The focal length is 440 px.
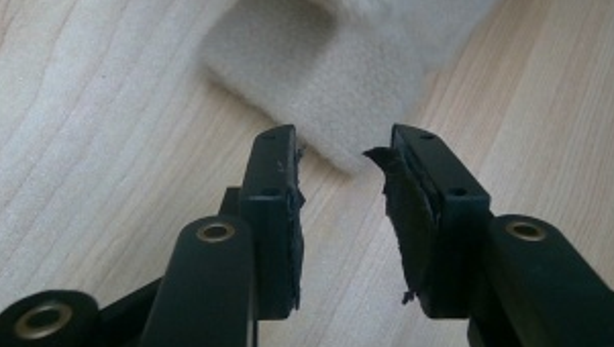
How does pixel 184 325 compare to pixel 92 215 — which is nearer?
pixel 184 325

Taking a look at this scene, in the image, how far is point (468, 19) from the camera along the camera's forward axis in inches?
7.68

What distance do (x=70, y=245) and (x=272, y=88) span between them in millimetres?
80

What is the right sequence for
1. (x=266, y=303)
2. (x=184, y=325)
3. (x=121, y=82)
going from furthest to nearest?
1. (x=121, y=82)
2. (x=266, y=303)
3. (x=184, y=325)

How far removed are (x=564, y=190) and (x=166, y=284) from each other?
17.3 centimetres

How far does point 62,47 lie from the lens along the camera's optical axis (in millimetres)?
152

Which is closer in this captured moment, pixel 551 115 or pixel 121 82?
pixel 121 82

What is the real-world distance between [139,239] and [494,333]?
0.107m

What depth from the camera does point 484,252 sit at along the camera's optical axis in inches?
2.95

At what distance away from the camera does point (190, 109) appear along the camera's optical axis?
0.155 meters

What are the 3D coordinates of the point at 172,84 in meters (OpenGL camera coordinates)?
(-0.048, 0.031, -0.157)

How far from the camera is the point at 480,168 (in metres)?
0.175

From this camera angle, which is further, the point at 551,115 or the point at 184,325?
the point at 551,115

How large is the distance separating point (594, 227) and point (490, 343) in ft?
0.460

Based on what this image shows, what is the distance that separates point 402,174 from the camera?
0.091 metres

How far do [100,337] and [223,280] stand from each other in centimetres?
1.8

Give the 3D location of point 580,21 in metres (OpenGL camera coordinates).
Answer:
(0.133, 0.074, -0.211)

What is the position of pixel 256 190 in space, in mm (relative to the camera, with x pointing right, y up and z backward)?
(-9, -3, -82)

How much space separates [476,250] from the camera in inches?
3.04

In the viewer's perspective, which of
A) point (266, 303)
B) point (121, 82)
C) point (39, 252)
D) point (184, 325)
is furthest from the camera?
point (121, 82)

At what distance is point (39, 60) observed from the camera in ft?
0.490

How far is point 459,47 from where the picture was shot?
18.9 centimetres

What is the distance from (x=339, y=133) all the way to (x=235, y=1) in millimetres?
67
